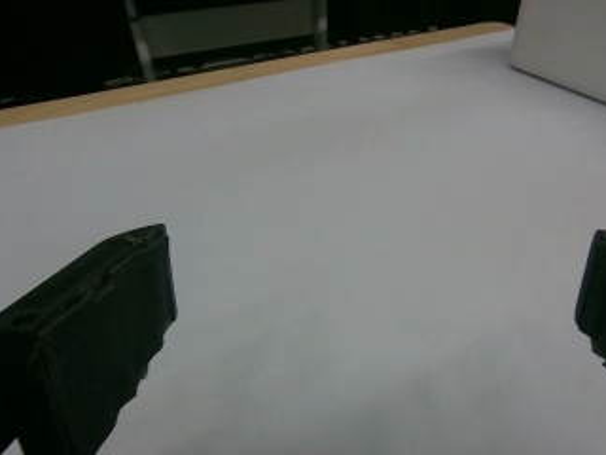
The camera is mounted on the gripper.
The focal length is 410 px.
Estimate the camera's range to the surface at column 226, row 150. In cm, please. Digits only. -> 32.6
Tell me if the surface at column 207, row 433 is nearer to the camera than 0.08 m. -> No.
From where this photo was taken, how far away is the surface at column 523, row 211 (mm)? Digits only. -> 257
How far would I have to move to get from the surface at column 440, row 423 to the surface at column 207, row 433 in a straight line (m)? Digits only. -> 0.091
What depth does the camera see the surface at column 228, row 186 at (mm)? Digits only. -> 288
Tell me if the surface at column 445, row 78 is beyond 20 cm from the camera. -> Yes.
